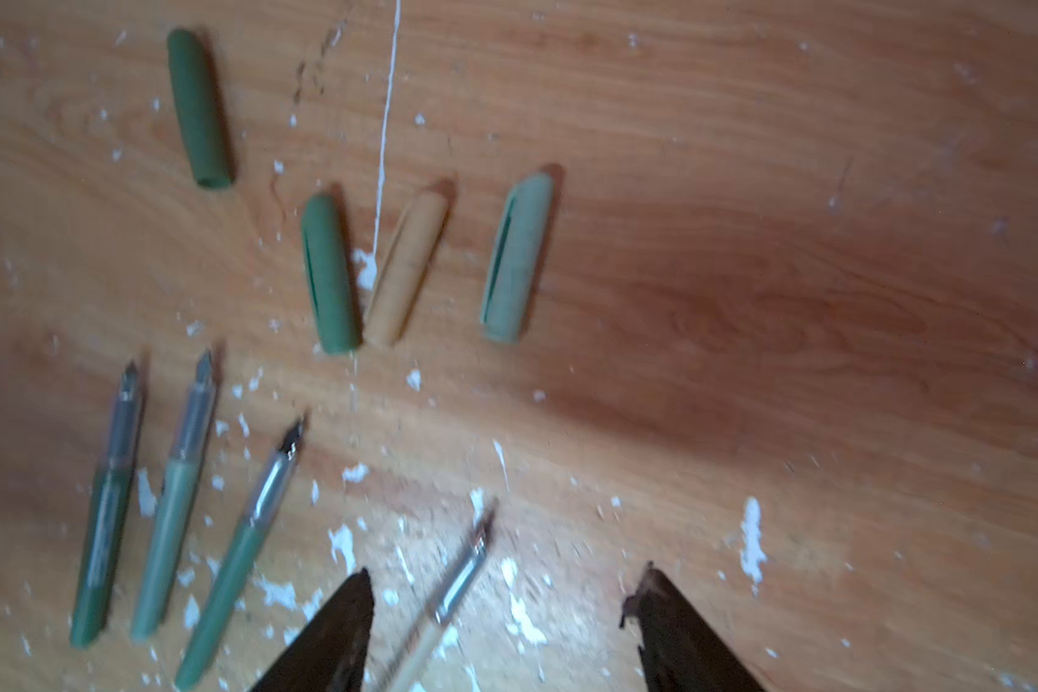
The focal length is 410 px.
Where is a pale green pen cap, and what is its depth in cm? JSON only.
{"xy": [529, 201], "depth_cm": 15.1}
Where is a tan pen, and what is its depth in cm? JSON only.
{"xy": [406, 666], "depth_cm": 17.2}
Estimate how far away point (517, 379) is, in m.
0.162
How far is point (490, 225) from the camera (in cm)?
16.1
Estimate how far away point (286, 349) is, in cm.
17.5
